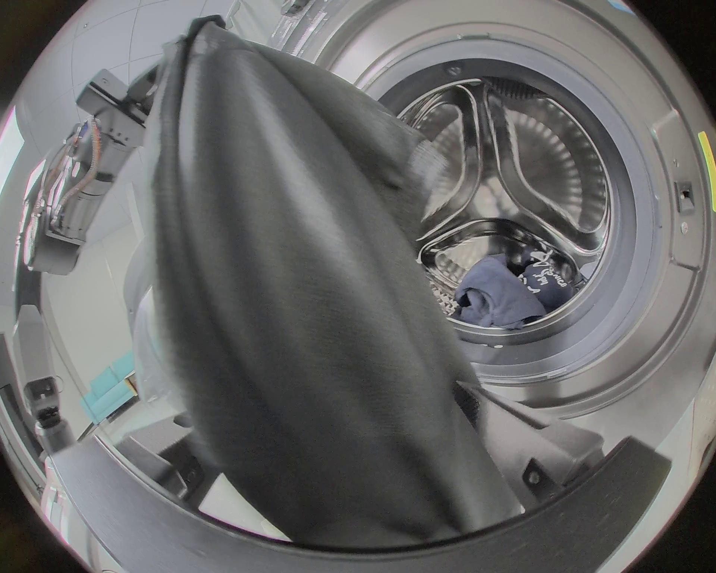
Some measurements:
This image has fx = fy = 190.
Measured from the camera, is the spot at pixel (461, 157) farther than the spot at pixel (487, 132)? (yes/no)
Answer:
Yes.
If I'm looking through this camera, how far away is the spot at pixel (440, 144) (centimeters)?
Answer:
35.4 centimeters.
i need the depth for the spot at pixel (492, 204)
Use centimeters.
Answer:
33.0 centimeters.
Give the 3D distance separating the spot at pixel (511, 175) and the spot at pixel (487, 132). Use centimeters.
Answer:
9.6 centimeters.
